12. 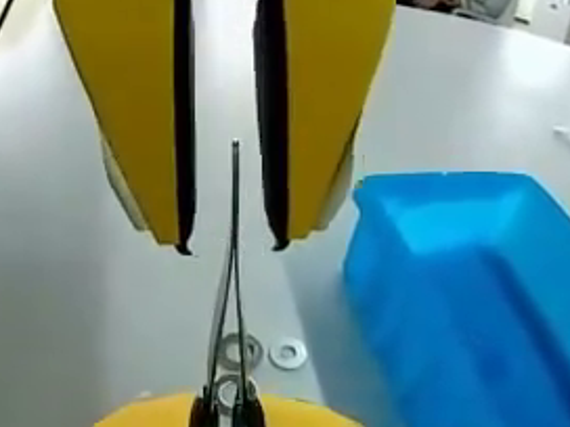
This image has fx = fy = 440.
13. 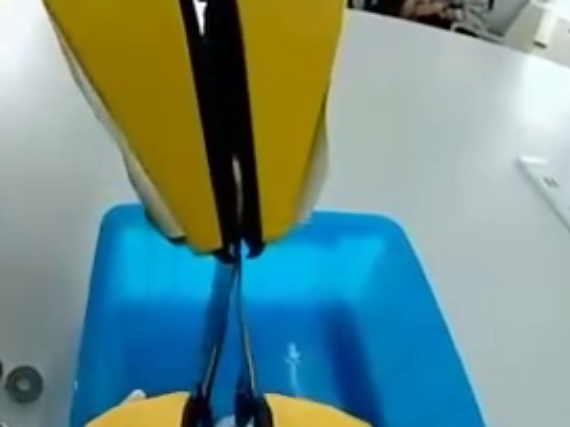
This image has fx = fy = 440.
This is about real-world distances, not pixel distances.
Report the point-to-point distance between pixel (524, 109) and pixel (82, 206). approximately 0.536 m
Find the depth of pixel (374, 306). approximately 0.188 m
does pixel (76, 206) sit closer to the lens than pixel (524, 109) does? yes
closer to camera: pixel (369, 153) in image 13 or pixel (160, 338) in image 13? pixel (160, 338) in image 13
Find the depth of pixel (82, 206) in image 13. approximately 0.228 m
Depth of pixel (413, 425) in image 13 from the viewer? approximately 0.147 m
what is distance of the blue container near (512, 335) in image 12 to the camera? approximately 0.203 m
